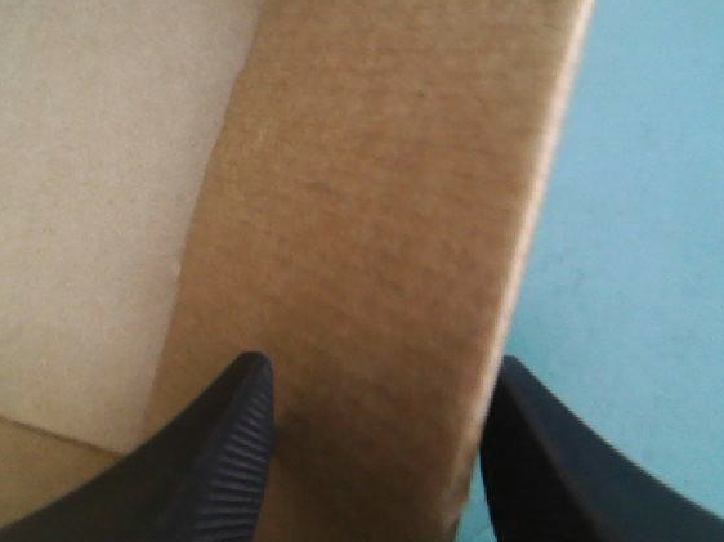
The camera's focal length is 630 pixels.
Q1. The wall at (x=385, y=211) closer than 5 cm to the lens?
A1. nope

Q2. Please give distance of the spot at pixel (x=318, y=336) from the spot at pixel (x=277, y=404). Measure in centimeters. Just the number.
A2. 1.9

Q3. Roughly how far is the spot at pixel (x=200, y=492) from the wall at (x=385, y=211) in the actual scene? Measure in centimeters. Just the number.
A3. 6.3

Q4. Distance of the spot at pixel (x=318, y=336) from the lens? Measure in centimeters. Just the number.
A4. 13.4

Q5. What depth does the camera see the spot at pixel (x=258, y=134) at? Measure in centimeters. Just the number.
A5. 17.4

Q6. Depth estimate for the spot at pixel (x=277, y=404), please. Measure in centimeters. Just the number.
A6. 14.1

